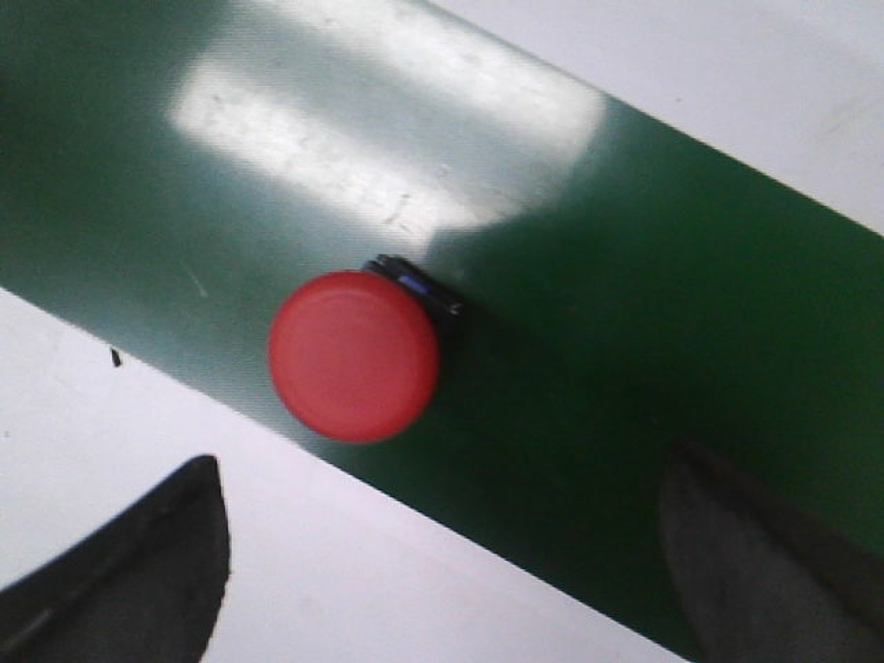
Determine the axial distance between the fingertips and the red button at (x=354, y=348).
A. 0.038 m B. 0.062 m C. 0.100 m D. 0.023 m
A
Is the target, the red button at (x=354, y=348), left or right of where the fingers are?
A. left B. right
A
